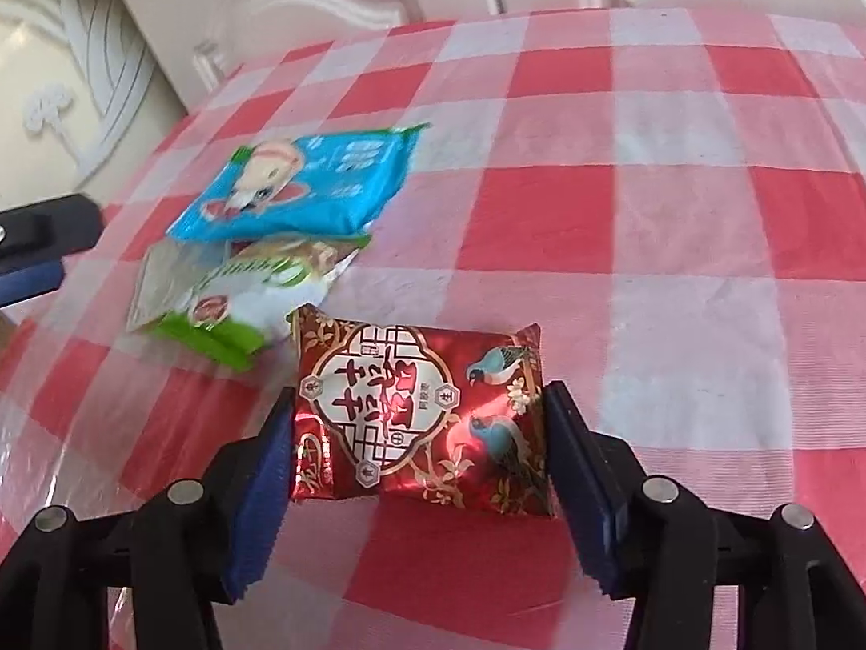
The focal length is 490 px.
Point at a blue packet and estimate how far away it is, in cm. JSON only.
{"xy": [321, 182], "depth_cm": 20.6}
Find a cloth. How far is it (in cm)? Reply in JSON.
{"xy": [779, 258], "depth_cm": 13.0}
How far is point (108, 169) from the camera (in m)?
0.526
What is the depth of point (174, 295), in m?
0.208
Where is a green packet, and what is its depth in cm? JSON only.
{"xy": [228, 309], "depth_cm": 15.3}
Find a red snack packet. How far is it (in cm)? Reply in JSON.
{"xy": [432, 414], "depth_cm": 10.8}
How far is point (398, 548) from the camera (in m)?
0.114
